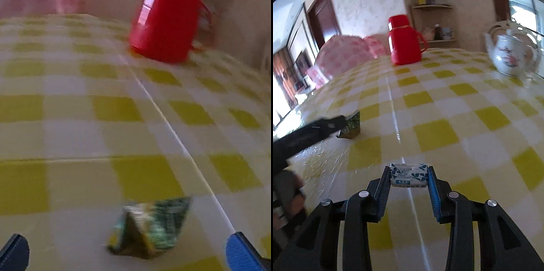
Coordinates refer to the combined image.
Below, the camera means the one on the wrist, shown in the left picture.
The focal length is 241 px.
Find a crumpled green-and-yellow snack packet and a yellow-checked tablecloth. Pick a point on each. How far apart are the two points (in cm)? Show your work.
Crumpled green-and-yellow snack packet: pixel (148, 229), depth: about 14.1 cm
Yellow-checked tablecloth: pixel (36, 185), depth: about 17.5 cm
Difference in the image plane: about 8.6 cm
Depth difference = 17.5 - 14.1 = 3.4 cm
Distance = sqrt(difference in the image plane^2 + depth difference^2) = sqrt(8.6^2 + 3.4^2) = 9.2 cm
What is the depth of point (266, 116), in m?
0.404
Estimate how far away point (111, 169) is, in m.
0.207
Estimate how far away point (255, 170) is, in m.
0.264
